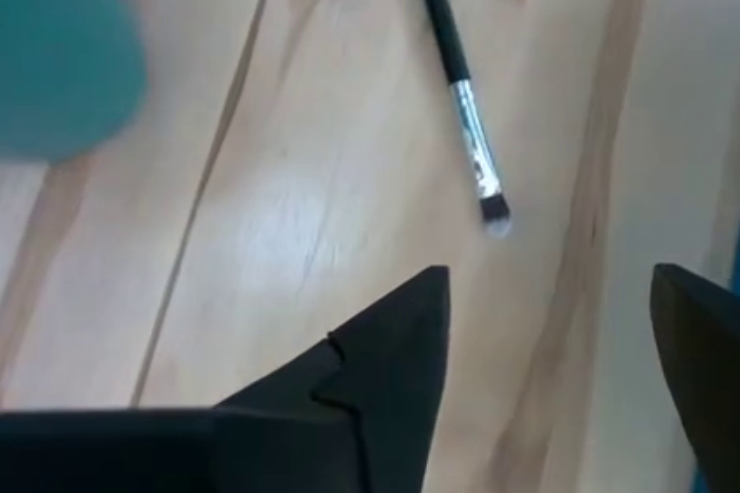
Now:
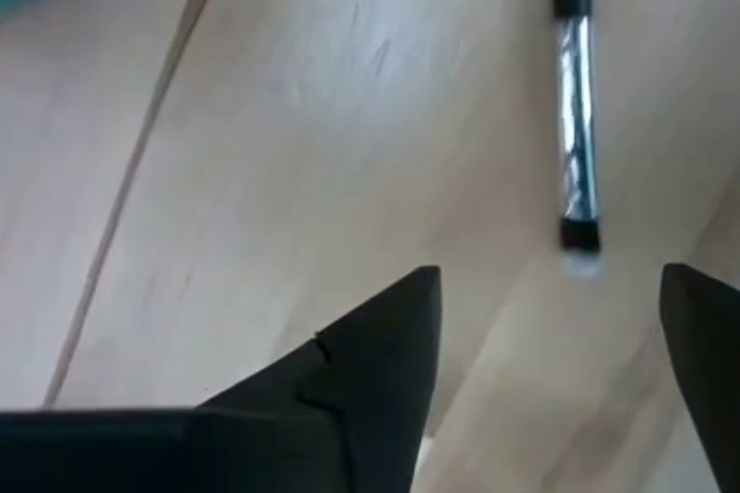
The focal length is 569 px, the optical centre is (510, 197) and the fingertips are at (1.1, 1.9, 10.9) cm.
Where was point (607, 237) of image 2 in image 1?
[509, 204]
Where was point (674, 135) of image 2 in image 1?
[535, 138]
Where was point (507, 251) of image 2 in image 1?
[450, 231]
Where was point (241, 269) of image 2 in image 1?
[271, 283]
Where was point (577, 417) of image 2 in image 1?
[527, 344]
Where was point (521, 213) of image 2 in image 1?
[454, 204]
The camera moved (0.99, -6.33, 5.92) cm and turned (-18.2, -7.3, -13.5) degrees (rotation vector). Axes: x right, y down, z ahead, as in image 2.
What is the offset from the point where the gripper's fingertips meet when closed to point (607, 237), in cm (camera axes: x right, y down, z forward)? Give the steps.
Match in image 1: (509, 204)
Lens distortion: small
Corrected for the turn = (509, 204) rotated by (18.2, 7.3, 13.5) degrees = (604, 27)
Parallax in y = 27 − 237 = -210 px
Pixels from centre = 27 − 197 = -170 px
Depth = (focal length × move down − pixels from centre × move ahead) / parallax = (569 × (-6.33) − (-170) × 5.92) / (-210) = (-3601.77 − (-1006.4)) / (-210) = -2595.37 / (-210) = 12.4 cm
Right of the camera = (x − centre x) × depth / focal length = (607 − 510) × 12.4 / 569 = 2.1 cm
Down from the camera = (y − centre y) × depth / focal length = (237 − 197) × 12.4 / 569 = 0.9 cm
From the fingertips = (right, down, depth) − fingertips = (2.1, 0.9, 12.4) − (1.1, 1.9, 10.9) = (1.0, -1.0, 1.5) cm
Between the fingers? no
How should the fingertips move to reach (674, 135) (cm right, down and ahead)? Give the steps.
Match in image 1: (535, 138)
Lens distortion: small
Corrected for the turn = (535, 138) rotated by (18.2, 7.3, 13.5) degrees = (651, -41)
Parallax in y = -41 − 135 = -176 px
Pixels from centre = -41 − 197 = -238 px
Depth = (focal length × move down − pixels from centre × move ahead) / parallax = (569 × (-6.33) − (-238) × 5.92) / (-176) = (-3601.77 − (-1408.96)) / (-176) = -2192.81 / (-176) = 12.5 cm
Right of the camera = (x − centre x) × depth / focal length = (674 − 510) × 12.5 / 569 = 3.6 cm
Down from the camera = (y − centre y) × depth / focal length = (135 − 197) × 12.5 / 569 = -1.4 cm
From the fingertips = (right, down, depth) − fingertips = (3.6, -1.4, 12.5) − (1.1, 1.9, 10.9) = (2.5, -3.3, 1.6) cm
Between the fingers? no
